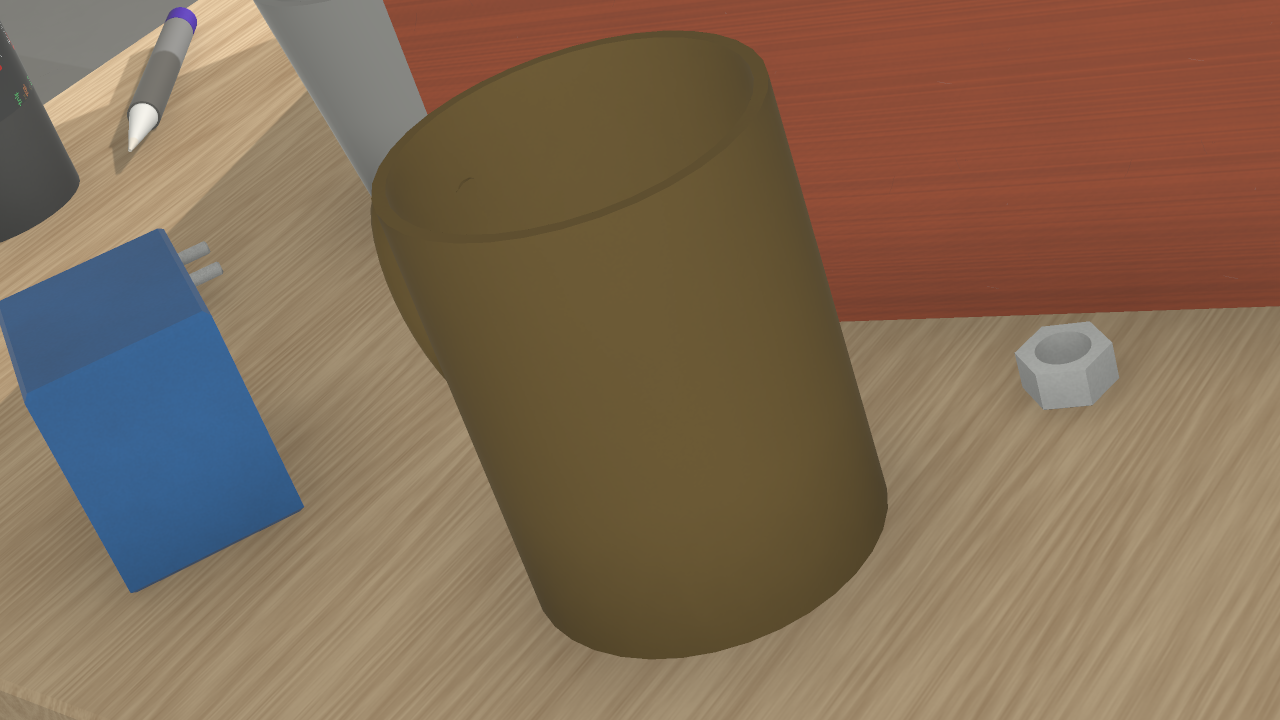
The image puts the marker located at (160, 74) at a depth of 78.2 centimeters.
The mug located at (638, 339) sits 37.4 centimeters from the camera.
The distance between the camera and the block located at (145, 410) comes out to 47.9 centimeters.
